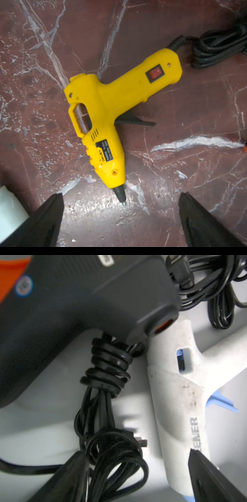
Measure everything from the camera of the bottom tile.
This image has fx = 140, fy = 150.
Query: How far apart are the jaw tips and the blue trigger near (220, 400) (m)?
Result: 0.100 meters
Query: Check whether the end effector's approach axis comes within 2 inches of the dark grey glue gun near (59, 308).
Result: nope
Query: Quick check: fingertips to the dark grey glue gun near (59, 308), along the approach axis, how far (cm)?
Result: 1.1 centimeters
